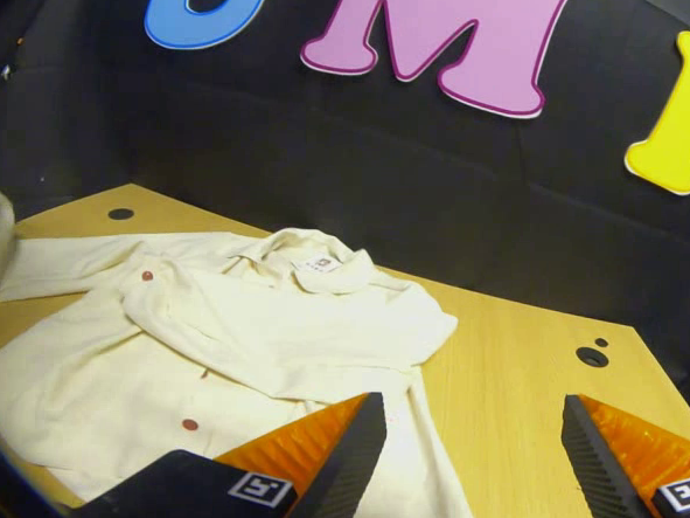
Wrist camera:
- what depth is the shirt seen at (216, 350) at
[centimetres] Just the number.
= 35.8
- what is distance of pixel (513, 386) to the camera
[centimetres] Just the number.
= 37.1
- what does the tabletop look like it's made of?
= it looks like it's made of light wood or a wood-look board.
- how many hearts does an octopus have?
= an octopus has three hearts.
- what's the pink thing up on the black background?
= it's a big cutout letter m.
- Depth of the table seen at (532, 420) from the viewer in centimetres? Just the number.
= 31.7
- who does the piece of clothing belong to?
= can't tell from the photo
